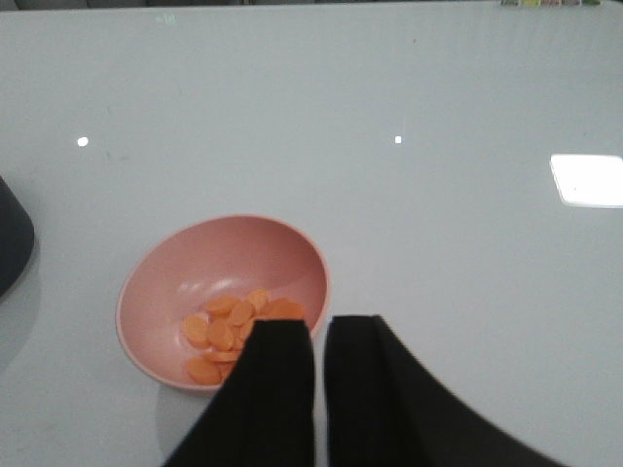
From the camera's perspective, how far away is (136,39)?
28.07 inches

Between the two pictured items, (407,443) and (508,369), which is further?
(508,369)

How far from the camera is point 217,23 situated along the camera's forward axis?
2.402 ft

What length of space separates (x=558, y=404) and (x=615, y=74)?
16.83 inches

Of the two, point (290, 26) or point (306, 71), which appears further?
point (290, 26)

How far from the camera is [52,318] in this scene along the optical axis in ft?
1.211

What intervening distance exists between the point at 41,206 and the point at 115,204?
2.85 inches

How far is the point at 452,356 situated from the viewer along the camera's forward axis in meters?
0.321

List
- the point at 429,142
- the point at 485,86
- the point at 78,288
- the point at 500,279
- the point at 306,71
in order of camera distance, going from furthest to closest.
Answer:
the point at 306,71, the point at 485,86, the point at 429,142, the point at 78,288, the point at 500,279

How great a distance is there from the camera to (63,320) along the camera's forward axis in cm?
36.7

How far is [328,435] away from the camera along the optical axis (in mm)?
82

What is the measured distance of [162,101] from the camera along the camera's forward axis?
0.581 meters

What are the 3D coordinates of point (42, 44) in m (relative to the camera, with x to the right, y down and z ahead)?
(-0.399, -0.266, 0.723)

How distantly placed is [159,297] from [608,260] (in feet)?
1.107

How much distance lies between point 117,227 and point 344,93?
29.5 centimetres

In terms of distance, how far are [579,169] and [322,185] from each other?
0.236 meters

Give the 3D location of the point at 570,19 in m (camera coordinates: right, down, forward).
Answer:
(0.355, -0.274, 0.654)

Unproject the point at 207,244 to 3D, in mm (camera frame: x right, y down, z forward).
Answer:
(-75, 17, 357)

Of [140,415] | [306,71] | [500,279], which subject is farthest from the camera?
[306,71]

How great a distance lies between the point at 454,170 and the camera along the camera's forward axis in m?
0.455

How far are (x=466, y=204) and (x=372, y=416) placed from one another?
1.205ft

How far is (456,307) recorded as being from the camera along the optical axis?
0.348 metres

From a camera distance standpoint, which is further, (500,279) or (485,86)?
(485,86)
